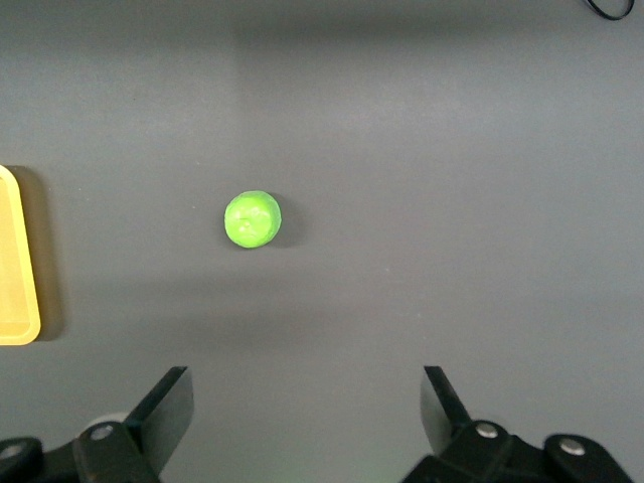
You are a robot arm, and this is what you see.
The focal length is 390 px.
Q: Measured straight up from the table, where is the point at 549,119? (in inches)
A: 0.0 in
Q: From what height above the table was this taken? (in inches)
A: 21.7 in
